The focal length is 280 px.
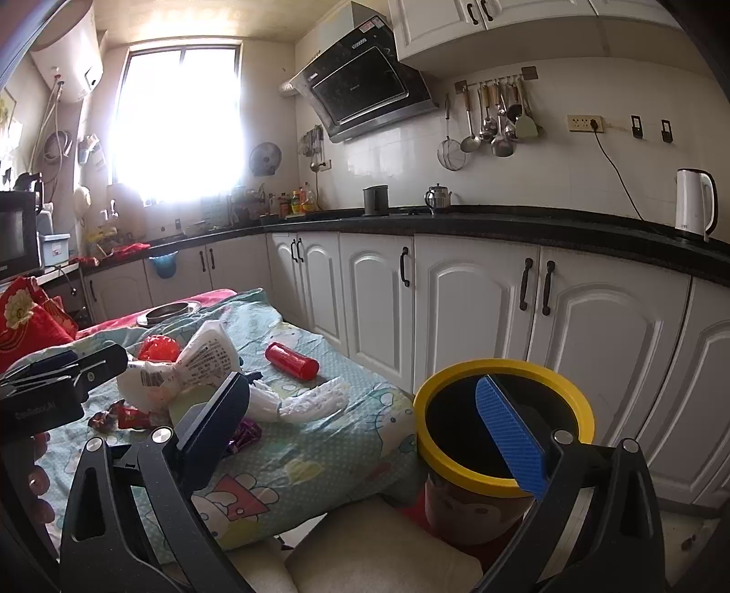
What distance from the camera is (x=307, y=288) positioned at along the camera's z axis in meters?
1.454

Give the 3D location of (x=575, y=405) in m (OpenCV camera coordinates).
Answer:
(0.316, 0.157, 0.304)

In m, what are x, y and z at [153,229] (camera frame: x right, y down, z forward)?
(-1.586, -0.533, 1.644)

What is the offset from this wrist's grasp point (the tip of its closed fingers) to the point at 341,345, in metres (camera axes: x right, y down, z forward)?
(-0.101, 0.181, 1.195)

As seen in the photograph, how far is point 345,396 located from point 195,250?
1568 mm

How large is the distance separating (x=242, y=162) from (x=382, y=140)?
1.220 m

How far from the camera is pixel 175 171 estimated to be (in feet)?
5.447

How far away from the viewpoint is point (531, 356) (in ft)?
1.991

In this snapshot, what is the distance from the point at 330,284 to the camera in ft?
4.149

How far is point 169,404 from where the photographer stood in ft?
0.779

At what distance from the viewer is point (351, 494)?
0.787ft

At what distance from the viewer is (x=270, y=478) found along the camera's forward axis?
0.202 metres

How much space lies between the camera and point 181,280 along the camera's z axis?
141.1 centimetres

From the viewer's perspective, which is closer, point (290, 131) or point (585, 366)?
point (585, 366)

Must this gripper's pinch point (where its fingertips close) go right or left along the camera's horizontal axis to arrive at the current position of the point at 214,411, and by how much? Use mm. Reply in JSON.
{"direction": "left", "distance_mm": 51}

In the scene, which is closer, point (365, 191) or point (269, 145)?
point (365, 191)

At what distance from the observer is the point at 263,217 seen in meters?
1.871

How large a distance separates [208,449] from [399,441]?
0.802 feet

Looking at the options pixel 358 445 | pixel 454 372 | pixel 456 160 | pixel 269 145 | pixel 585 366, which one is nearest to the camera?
pixel 358 445

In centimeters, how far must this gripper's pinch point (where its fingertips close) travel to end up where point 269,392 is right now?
19.7

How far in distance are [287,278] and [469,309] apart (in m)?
1.167

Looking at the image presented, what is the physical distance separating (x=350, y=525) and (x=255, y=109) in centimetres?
270.7

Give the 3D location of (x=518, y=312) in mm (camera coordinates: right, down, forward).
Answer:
(385, 32, 616)

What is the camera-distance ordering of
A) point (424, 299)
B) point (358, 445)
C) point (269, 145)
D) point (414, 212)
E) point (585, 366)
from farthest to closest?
1. point (269, 145)
2. point (414, 212)
3. point (424, 299)
4. point (585, 366)
5. point (358, 445)

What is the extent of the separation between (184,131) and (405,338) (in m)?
2.276

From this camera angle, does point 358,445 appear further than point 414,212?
No

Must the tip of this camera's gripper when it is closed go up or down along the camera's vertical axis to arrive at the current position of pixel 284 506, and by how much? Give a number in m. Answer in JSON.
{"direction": "down", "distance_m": 0.141}
